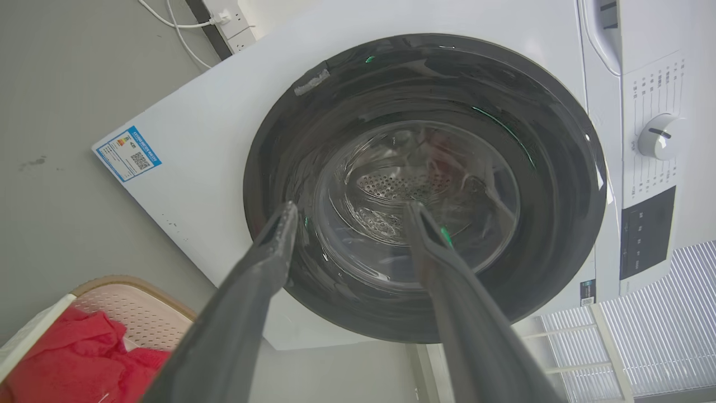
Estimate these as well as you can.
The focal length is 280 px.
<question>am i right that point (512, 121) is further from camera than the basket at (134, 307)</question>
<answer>no</answer>
